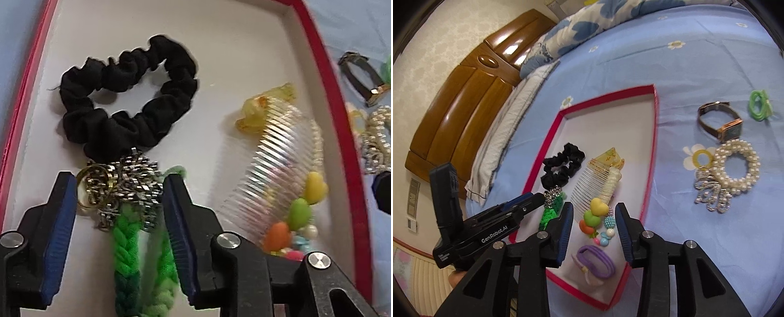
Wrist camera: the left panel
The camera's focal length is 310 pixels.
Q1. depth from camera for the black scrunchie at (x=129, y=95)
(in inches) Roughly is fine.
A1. about 7 inches

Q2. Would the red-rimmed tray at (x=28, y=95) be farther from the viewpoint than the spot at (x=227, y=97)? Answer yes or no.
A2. no

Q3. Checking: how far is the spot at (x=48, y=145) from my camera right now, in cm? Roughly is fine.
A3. about 15 centimetres

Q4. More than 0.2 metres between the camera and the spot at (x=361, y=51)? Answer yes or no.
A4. yes

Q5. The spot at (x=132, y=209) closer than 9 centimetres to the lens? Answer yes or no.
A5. no

